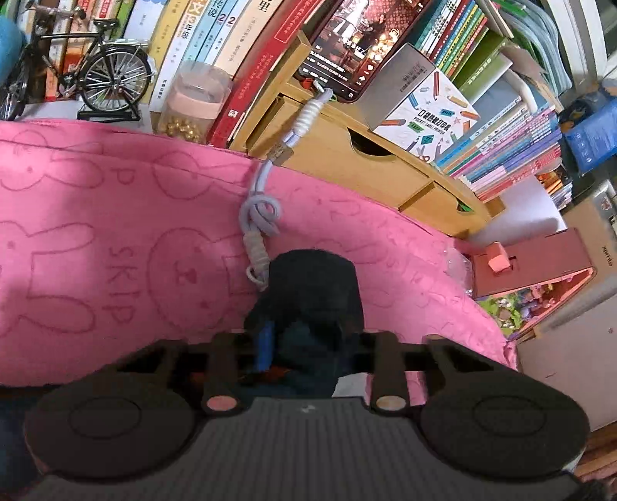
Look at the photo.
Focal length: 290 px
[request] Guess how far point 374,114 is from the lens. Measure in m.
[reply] Around 0.253 m
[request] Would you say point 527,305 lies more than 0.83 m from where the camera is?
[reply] No
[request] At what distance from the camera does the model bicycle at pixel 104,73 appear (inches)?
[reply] Around 6.4 in
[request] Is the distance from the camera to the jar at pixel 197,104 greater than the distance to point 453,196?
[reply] No
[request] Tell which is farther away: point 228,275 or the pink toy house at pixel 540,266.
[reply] The pink toy house at pixel 540,266
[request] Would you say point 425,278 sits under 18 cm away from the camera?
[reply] No
